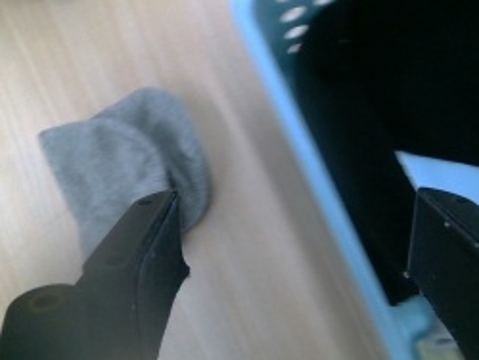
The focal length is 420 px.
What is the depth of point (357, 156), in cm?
19.3
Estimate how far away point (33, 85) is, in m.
0.24
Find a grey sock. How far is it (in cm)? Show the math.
Pixel: (123, 156)
Opposite edges: (65, 198), (198, 146)
Apparent size = √((198 - 65)² + (198 - 146)²) = 143 px
True size ≈ 7.3 cm
Distance from the camera = focal length · true size / apparent size = 420 · 7.3 / 143 = 21.4 cm
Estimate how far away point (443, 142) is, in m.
0.20
